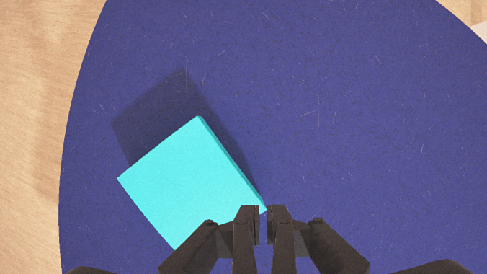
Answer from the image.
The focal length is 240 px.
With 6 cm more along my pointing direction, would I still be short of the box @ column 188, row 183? Yes.
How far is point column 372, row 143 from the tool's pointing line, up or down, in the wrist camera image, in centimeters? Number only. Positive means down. -3.3
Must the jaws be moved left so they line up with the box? Yes.
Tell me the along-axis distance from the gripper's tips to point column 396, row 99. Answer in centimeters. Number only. 17.8
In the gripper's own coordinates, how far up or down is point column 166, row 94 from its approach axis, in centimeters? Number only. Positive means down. -9.4
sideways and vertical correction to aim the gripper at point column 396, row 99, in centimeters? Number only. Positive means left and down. (-19.7, -9.6)
